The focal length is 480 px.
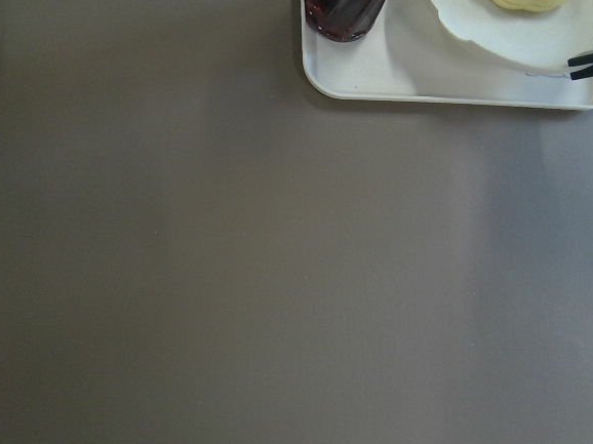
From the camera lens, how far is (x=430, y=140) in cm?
42.9

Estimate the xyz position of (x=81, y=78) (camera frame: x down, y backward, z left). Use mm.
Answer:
(-116, -391, 174)

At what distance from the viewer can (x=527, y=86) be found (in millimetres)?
452

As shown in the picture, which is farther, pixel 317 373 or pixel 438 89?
pixel 438 89

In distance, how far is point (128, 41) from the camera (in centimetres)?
40.3

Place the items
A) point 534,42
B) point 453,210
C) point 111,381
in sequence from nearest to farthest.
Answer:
point 111,381
point 453,210
point 534,42

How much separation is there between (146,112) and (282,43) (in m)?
0.133

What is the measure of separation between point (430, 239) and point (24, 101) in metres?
0.350

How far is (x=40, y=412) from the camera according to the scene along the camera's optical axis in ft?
1.116

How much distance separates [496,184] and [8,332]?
1.364ft

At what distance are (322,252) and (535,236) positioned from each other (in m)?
0.197

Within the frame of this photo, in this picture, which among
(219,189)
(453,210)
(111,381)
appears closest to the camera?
(111,381)

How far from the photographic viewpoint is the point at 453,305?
1.326ft

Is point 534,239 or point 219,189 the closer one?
point 219,189

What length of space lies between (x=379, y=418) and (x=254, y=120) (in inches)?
10.44

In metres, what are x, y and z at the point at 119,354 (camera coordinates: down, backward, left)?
(0.099, -0.356, 0.132)

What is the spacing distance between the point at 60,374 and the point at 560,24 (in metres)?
0.539

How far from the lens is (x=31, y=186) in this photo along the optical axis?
1.211ft

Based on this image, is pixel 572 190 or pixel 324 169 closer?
pixel 324 169

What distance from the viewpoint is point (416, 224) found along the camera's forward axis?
0.412 metres

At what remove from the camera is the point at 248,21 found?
16.65 inches

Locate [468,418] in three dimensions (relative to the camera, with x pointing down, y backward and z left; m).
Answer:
(0.162, -0.387, -0.142)

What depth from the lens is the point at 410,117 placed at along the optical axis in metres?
0.431
